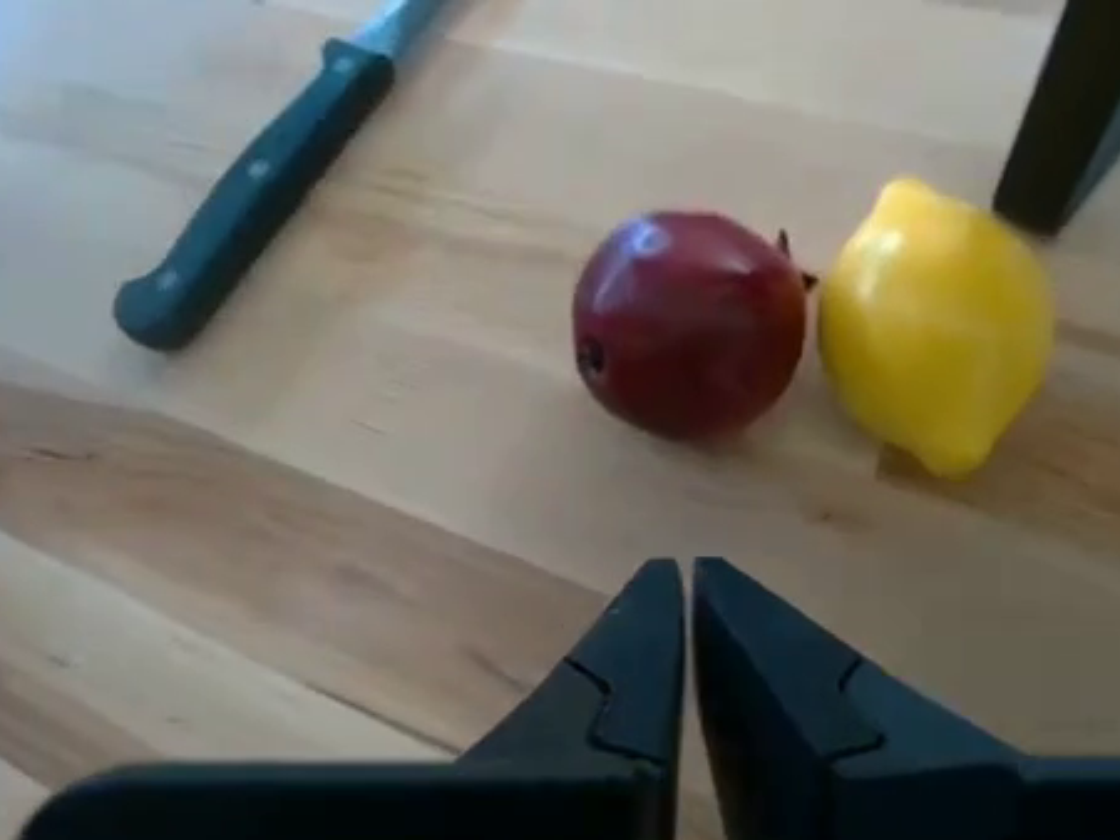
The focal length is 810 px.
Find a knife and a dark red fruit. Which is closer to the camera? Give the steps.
Knife: pixel (247, 182), depth ≈ 22.0 cm
Dark red fruit: pixel (689, 324), depth ≈ 15.1 cm
Depths: 15.1 < 22.0
Answer: dark red fruit
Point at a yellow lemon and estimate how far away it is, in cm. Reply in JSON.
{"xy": [937, 316], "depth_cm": 14.7}
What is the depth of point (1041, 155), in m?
0.165
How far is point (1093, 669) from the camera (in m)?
0.155
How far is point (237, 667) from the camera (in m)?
0.185
